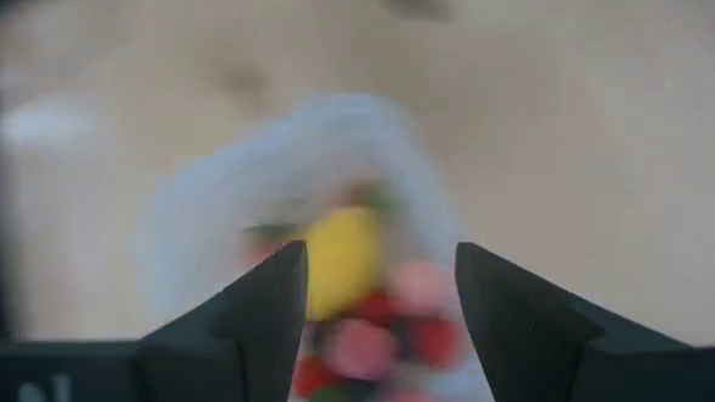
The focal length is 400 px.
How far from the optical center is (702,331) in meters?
0.176

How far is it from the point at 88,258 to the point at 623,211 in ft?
1.056

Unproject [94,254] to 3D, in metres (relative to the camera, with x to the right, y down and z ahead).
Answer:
(-0.178, 0.036, 0.263)

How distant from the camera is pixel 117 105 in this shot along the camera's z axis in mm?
285

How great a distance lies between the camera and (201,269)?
24.1 cm

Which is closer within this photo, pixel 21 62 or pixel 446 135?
pixel 446 135

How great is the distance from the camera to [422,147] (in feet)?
0.734

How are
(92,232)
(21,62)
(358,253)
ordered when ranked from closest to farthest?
(358,253) < (92,232) < (21,62)

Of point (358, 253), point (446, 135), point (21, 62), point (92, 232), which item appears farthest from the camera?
point (21, 62)

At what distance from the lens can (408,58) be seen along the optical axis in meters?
0.237

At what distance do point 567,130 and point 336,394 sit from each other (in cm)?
17.6

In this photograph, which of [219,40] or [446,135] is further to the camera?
[219,40]

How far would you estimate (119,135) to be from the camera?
27.9cm

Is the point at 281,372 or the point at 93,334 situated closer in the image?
the point at 281,372

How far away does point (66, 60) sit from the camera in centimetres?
30.8

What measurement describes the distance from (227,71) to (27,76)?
18.6 cm

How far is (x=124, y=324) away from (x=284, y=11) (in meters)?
0.229

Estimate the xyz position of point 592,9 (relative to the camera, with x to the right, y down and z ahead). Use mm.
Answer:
(129, -105, 217)

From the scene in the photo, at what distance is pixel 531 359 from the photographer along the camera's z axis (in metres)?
0.071

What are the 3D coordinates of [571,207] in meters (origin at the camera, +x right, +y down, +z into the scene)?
(0.107, 0.003, 0.199)

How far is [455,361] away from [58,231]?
0.914 feet

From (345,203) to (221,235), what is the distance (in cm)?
8.0

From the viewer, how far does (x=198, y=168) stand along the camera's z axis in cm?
25.7
